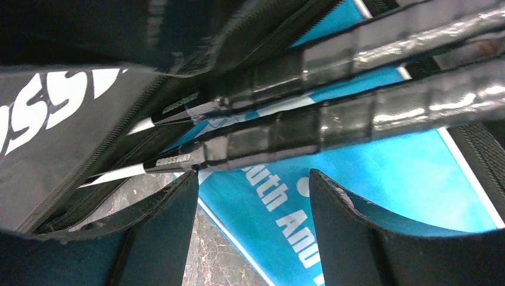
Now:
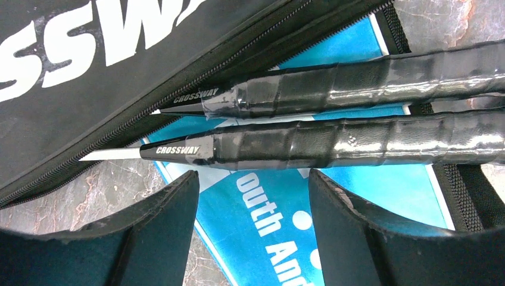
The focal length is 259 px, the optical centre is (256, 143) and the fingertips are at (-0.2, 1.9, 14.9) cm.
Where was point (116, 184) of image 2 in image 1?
[135, 188]
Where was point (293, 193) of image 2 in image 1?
[293, 161]
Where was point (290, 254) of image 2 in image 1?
[301, 223]
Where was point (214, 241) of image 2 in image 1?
[228, 225]
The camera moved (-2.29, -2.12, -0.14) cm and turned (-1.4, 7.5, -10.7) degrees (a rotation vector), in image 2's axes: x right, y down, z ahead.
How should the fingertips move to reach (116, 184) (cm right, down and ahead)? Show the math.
Same point in image 1: (135, 188)
Lens distortion: small
Corrected for the turn = (135, 188) rotated by (1.4, -7.5, 10.7) degrees = (85, 156)
Disparity in x = 85 - 116 = -31 px
Pixels from centre = 85 - 256 = -171 px
Depth = (focal length × move right - pixels from centre × move ahead) / disparity = (259 × (-2.29) - (-171) × (-0.14)) / (-31) = (-593.11 - 23.94) / (-31) = -617.05 / (-31) = 19.9 cm
Right of the camera ≈ -10.9 cm
Down from the camera ≈ 3.2 cm
Offset = (right, down, depth) - fingertips = (-10.9, 3.2, 19.9) - (-0.2, 1.9, 14.9) = (-10.7, 1.3, 5.0) cm
If I closed now, would that point be between the fingertips? no
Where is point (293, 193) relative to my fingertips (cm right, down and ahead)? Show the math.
Same point in image 1: (293, 161)
Lens distortion: small
Corrected for the turn = (293, 161) rotated by (1.4, -7.5, 10.7) degrees = (256, 158)
Disparity in x = 256 - 293 = -37 px
Pixels from centre = 256 - 256 = 0 px
Depth = (focal length × move right - pixels from centre × move ahead) / disparity = (259 × (-2.29) - 0 × (-0.14)) / (-37) = (-593.11 - 0) / (-37) = -593.11 / (-37) = 16.0 cm
Right of the camera = (x - centre x) × depth / focal length = (293 - 256) × 16.0 / 259 = 2.3 cm
Down from the camera = (y - centre y) × depth / focal length = (193 - 143) × 16.0 / 259 = 3.1 cm
Offset = (right, down, depth) - fingertips = (2.3, 3.1, 16.0) - (-0.2, 1.9, 14.9) = (2.5, 1.2, 1.1) cm
If I closed now, would that point be between the fingertips? maybe
